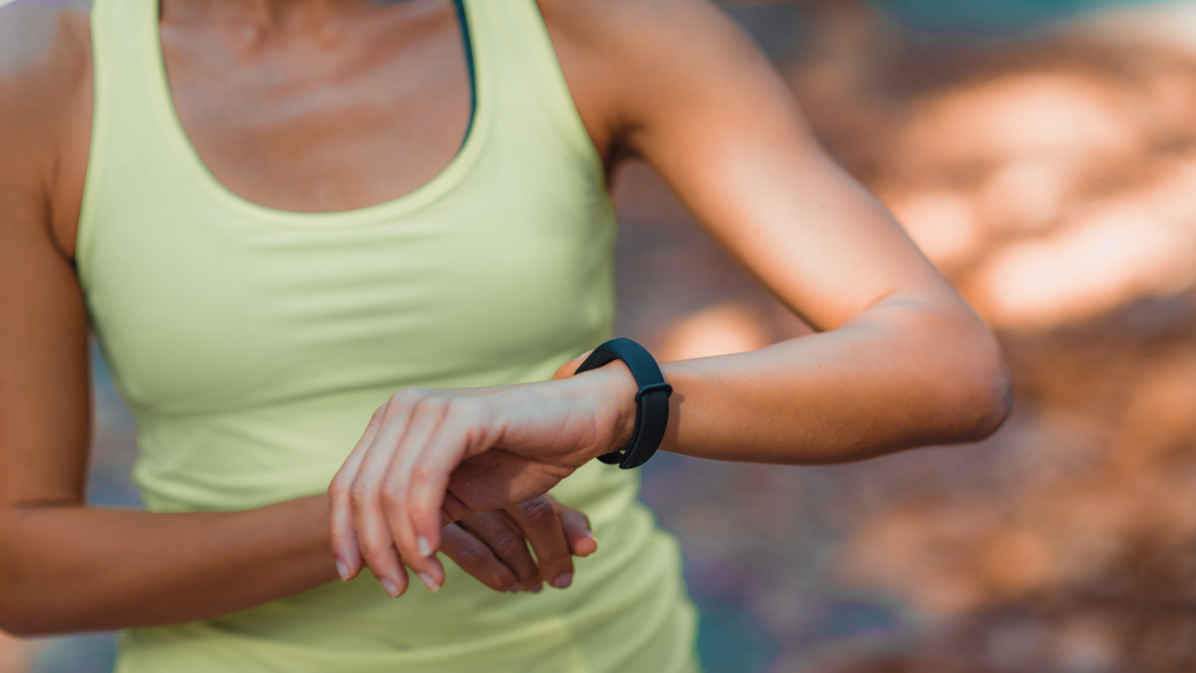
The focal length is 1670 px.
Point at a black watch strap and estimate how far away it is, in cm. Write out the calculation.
Location: (642, 399)
Endpoints: (626, 338), (647, 460)
Apparent size = sqrt((647 - 626)^2 + (460 - 338)^2) = 124 px
True size: about 6.0 cm
Distance from the camera = focal length * true size / apparent size = 1670 * 6.0 / 124 = 80.8 cm
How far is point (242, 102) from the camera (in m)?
0.922
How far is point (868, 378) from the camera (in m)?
0.871
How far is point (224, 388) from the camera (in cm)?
88.9
